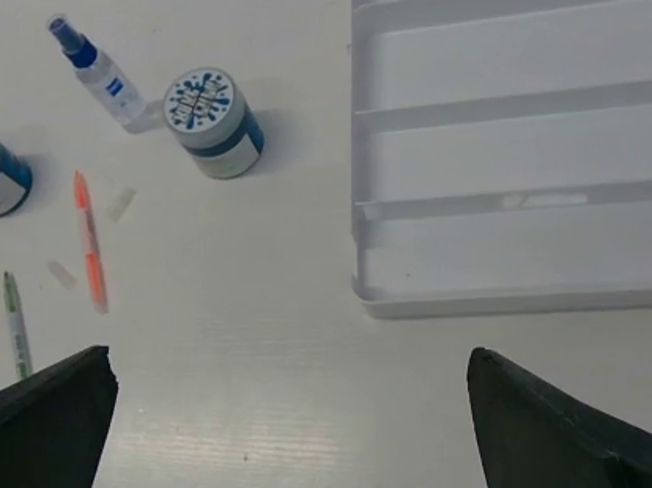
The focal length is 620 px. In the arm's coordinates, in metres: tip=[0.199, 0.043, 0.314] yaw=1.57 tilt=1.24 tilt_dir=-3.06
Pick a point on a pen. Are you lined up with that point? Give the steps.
Pen: pixel (95, 268)
Going straight down, the gripper lands at: (416, 461)
Error right in the image: about -0.265 m
Error up in the image: about 0.165 m
Image right, in the arm's axes = (cos(yaw), sin(yaw)) = (cos(1.57), sin(1.57)) = (0.001, 1.000)
Image up, in the arm's axes = (-sin(yaw), cos(yaw)) = (-1.000, 0.001)
Move = error right * image right + error up * image up = -0.265 * (0.001, 1.000) + 0.165 * (-1.000, 0.001) = (-0.165, -0.265) m
New position = tip + move = (0.199, 0.043) + (-0.165, -0.265) = (0.034, -0.222) m
Distance to move = sqrt((-0.165)^2 + (-0.265)^2) = 0.312 m
Lined up (within 0.02 m)? 0.312 >= 0.02, so no
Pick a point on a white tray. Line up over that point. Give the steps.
White tray: pixel (548, 162)
Going straight down, the gripper lands at: (416, 461)
Error right in the image: about 0.113 m
Error up in the image: about 0.217 m
Image right, in the arm's axes = (cos(yaw), sin(yaw)) = (cos(1.57), sin(1.57)) = (0.001, 1.000)
Image up, in the arm's axes = (-sin(yaw), cos(yaw)) = (-1.000, 0.001)
Move = error right * image right + error up * image up = 0.113 * (0.001, 1.000) + 0.217 * (-1.000, 0.001) = (-0.217, 0.113) m
New position = tip + move = (0.199, 0.043) + (-0.217, 0.113) = (-0.018, 0.156) m
Distance to move = sqrt((-0.217)^2 + 0.113^2) = 0.245 m
Lined up to begin with (within 0.02 m)? 0.245 >= 0.02, so no
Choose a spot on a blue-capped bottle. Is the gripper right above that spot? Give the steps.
Blue-capped bottle: pixel (98, 74)
Going straight down, the gripper lands at: (416, 461)
Error right in the image: about -0.232 m
Error up in the image: about 0.302 m
Image right, in the arm's axes = (cos(yaw), sin(yaw)) = (cos(1.57), sin(1.57)) = (0.001, 1.000)
Image up, in the arm's axes = (-sin(yaw), cos(yaw)) = (-1.000, 0.001)
Move = error right * image right + error up * image up = -0.232 * (0.001, 1.000) + 0.302 * (-1.000, 0.001) = (-0.302, -0.232) m
New position = tip + move = (0.199, 0.043) + (-0.302, -0.232) = (-0.103, -0.189) m
Distance to move = sqrt((-0.302)^2 + (-0.232)^2) = 0.381 m
Lined up (within 0.02 m)? 0.381 >= 0.02, so no
